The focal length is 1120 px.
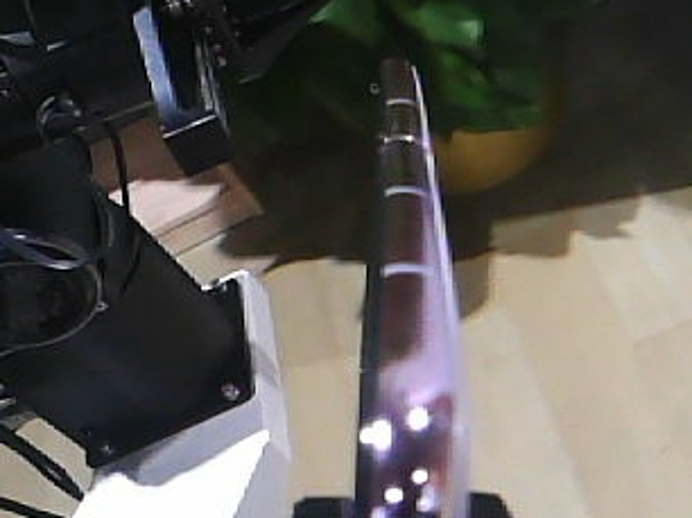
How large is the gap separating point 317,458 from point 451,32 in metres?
0.618

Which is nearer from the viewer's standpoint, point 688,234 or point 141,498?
point 141,498

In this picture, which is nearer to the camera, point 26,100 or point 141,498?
point 26,100

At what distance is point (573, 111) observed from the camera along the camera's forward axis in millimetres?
1672

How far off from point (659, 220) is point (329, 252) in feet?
1.651

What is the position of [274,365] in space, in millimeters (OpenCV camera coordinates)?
(-35, 54, 566)

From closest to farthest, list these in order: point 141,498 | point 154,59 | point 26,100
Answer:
point 154,59 → point 26,100 → point 141,498

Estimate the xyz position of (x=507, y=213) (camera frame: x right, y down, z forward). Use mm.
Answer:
(235, -65, 1601)

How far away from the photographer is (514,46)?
1304 mm

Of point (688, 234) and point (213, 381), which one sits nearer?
point (213, 381)

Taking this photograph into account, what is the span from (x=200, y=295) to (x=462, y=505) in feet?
1.544

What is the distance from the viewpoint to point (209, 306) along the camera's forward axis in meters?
0.562

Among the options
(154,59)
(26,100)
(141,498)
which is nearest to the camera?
(154,59)

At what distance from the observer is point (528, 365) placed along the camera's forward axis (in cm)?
142.5

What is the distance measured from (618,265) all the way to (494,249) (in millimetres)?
187

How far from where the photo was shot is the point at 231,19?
408 mm

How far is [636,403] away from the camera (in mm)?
1323

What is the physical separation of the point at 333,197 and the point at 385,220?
5.433ft

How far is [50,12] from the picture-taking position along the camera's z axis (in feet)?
1.309

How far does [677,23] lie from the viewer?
1.694 metres

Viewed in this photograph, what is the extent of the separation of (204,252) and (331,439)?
475 millimetres

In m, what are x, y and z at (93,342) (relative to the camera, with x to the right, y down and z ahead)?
(-0.109, 0.037, 0.494)

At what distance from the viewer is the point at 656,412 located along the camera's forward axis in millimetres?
1305
